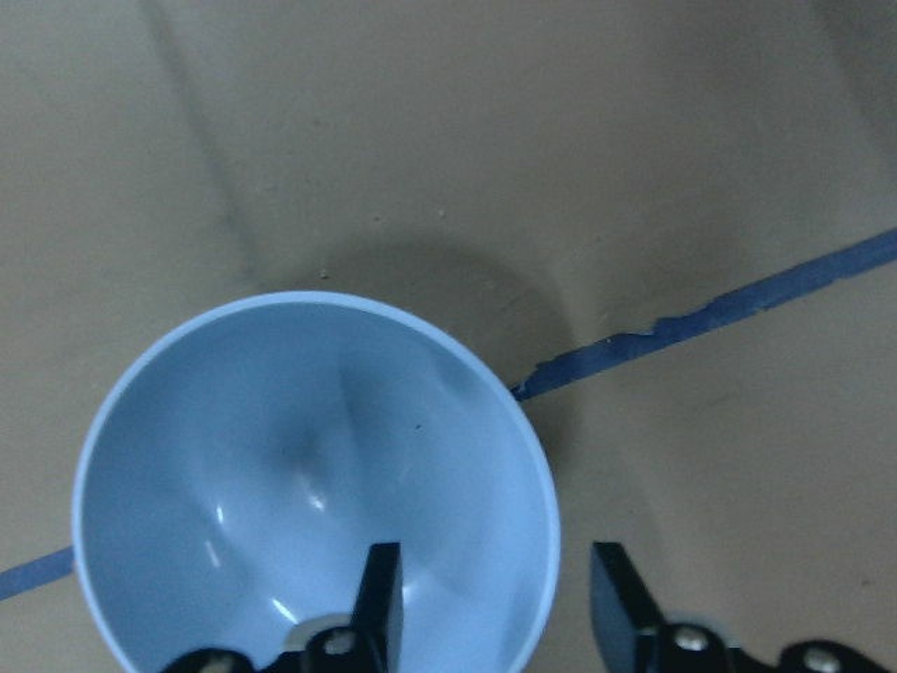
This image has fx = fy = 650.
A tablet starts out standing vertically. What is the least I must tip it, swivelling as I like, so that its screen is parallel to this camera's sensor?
Around 84 degrees.
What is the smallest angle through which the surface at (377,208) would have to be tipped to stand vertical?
Around 90 degrees.
